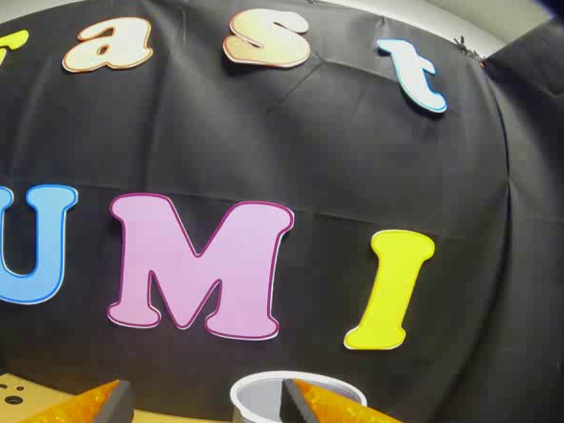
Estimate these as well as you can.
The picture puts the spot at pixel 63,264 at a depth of 43 centimetres.
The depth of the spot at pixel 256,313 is 49 centimetres.
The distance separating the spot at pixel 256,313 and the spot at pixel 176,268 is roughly 16 centimetres.
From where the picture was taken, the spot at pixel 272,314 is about 50 centimetres away.
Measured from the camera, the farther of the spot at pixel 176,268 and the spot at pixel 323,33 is the spot at pixel 323,33.
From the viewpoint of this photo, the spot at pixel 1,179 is 41 centimetres away.
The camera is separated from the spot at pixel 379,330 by 53 centimetres.
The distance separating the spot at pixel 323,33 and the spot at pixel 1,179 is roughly 73 centimetres.
